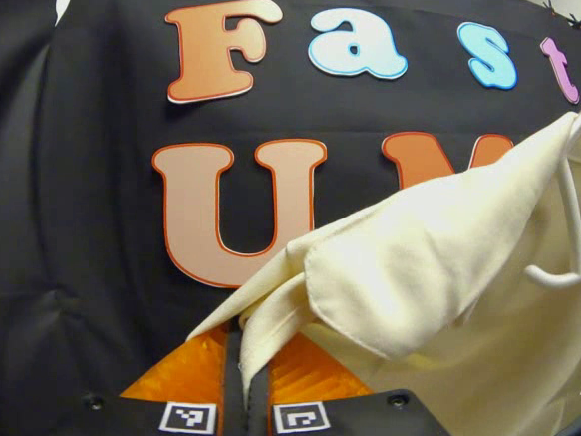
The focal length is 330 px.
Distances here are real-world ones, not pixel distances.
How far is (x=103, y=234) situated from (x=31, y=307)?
24.9 centimetres

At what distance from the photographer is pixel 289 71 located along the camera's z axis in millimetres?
625

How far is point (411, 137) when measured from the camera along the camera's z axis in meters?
0.612

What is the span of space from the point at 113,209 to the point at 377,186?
55.3cm

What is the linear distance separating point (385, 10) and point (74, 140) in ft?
2.795

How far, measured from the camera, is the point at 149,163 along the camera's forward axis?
0.601 metres

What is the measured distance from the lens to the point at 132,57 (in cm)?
58.6

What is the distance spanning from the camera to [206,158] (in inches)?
23.56

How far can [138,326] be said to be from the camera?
623 millimetres

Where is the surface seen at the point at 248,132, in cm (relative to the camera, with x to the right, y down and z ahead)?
(-8.2, -19.3, 60.9)

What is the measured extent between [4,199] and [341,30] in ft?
2.867

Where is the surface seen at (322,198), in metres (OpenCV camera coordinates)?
(0.062, -0.043, 0.616)

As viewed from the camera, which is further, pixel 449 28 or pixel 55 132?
pixel 449 28

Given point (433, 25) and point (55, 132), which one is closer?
point (55, 132)

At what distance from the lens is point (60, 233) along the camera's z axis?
1.760 ft

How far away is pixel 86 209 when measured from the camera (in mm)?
572
